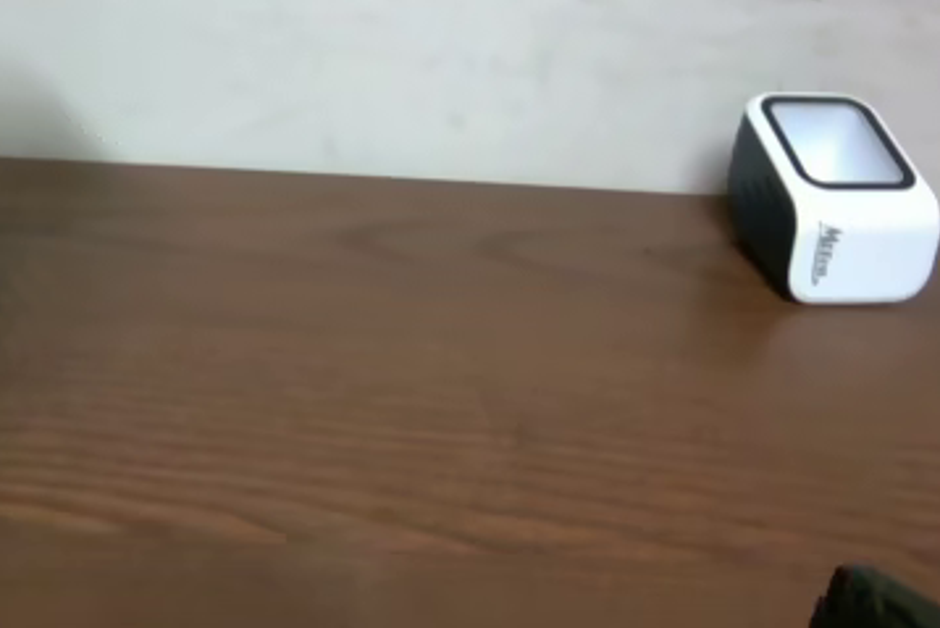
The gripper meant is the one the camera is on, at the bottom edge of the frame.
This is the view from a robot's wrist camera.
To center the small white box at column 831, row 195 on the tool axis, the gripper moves 24 centimetres to the right and 7 centimetres down.
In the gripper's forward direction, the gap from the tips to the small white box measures 37 centimetres.
